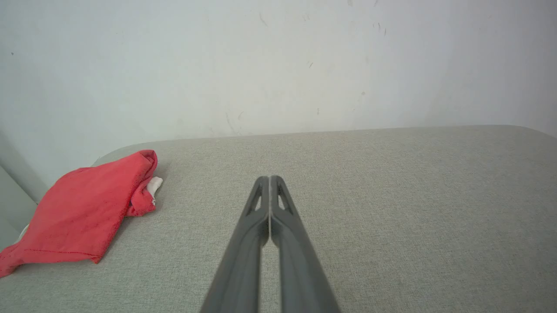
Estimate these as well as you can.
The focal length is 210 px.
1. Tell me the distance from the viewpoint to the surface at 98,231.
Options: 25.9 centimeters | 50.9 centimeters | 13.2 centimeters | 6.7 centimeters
25.9 centimeters
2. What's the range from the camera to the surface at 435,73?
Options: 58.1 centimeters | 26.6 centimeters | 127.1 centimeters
58.1 centimeters
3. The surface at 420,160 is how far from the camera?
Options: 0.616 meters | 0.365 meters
0.365 meters
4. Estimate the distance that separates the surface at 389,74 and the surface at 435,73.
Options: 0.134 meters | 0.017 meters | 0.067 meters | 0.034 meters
0.134 meters
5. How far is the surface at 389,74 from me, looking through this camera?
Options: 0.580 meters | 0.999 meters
0.580 meters
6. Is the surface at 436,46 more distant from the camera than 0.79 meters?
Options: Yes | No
No
